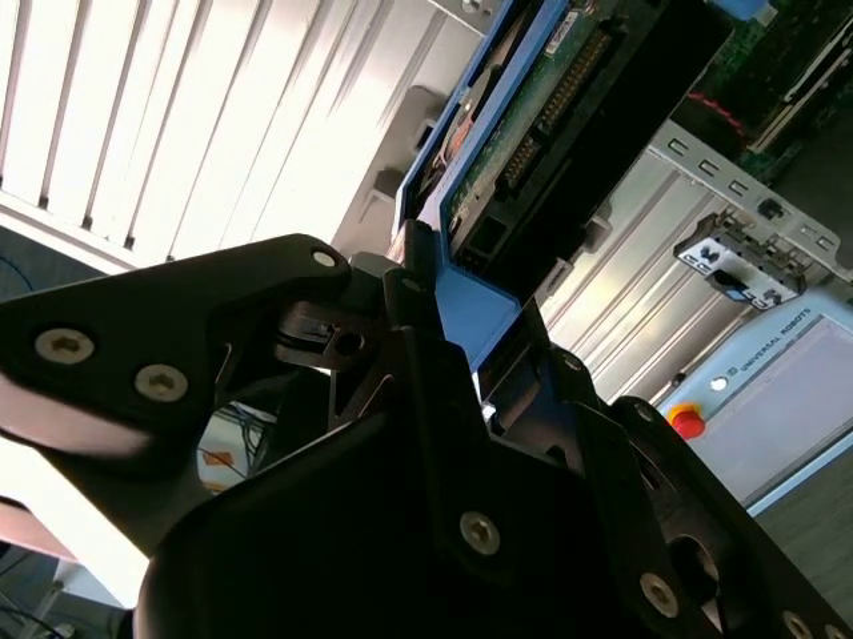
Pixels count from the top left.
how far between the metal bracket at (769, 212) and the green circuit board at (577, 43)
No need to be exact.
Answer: About 9 inches
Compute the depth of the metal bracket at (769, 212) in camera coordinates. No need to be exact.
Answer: About 12 inches
